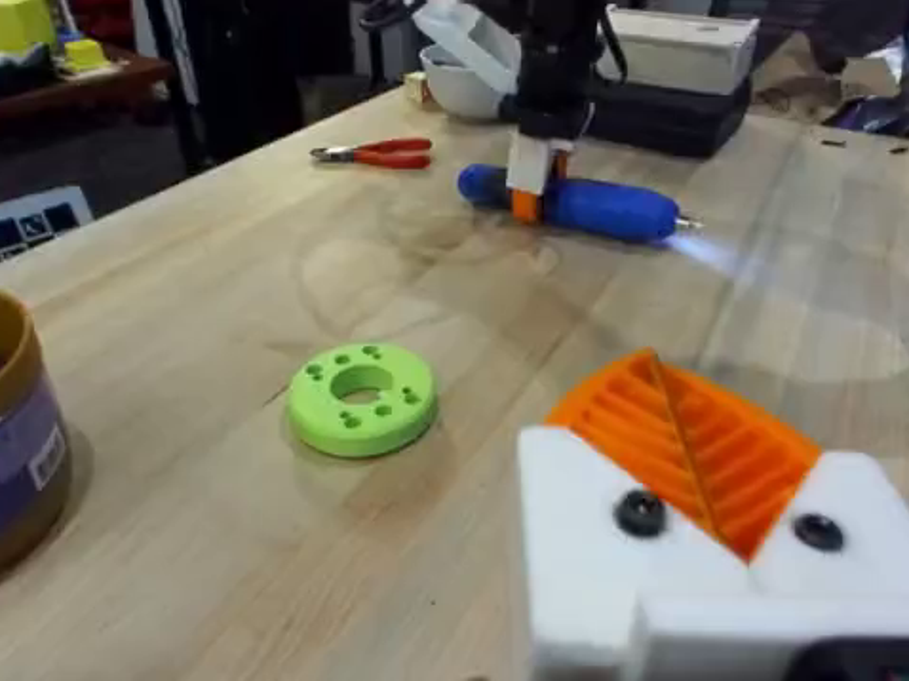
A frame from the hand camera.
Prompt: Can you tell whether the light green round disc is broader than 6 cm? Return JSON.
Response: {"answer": true}

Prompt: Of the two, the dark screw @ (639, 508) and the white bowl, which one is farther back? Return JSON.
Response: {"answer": "white bowl"}

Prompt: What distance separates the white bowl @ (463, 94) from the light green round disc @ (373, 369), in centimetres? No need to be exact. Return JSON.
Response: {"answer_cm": 51}

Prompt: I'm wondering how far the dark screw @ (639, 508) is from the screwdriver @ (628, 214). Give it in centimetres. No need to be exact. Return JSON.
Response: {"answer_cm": 51}

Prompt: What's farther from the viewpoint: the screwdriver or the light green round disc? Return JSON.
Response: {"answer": "screwdriver"}

